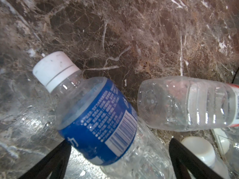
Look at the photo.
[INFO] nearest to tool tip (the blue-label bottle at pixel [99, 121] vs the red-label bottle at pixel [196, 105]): The blue-label bottle.
